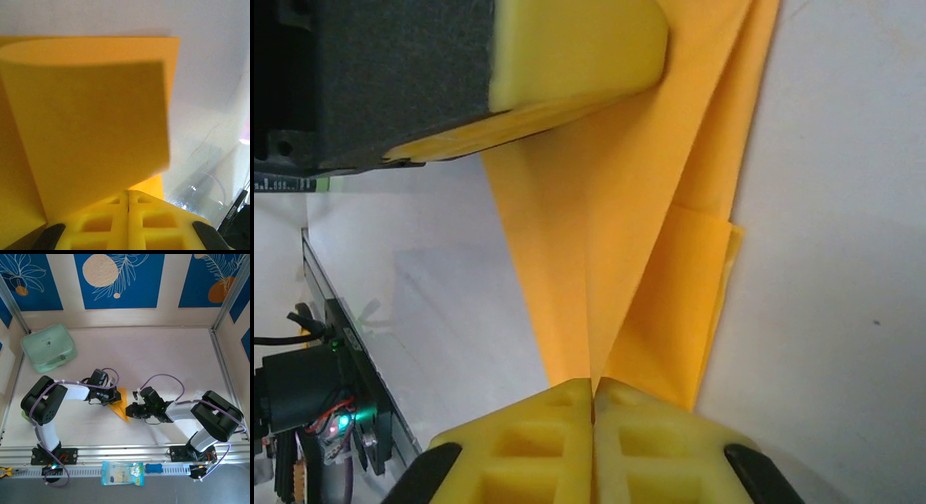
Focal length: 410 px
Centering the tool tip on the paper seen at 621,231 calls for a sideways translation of 7 millimetres right.
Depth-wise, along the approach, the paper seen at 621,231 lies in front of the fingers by 23 millimetres.
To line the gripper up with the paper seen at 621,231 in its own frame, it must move 32 millimetres up.
